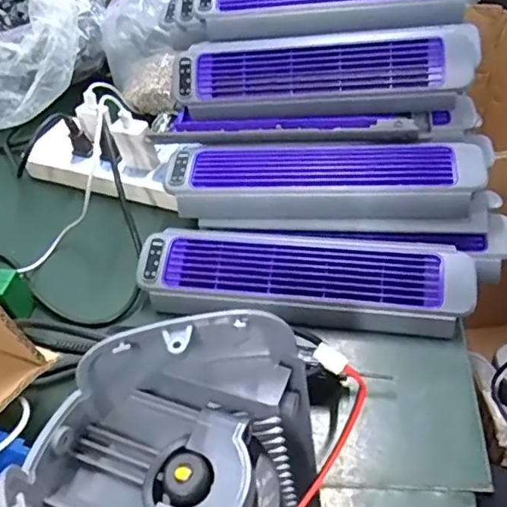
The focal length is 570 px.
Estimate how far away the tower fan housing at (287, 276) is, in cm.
52.3
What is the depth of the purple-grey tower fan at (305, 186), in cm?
55.5
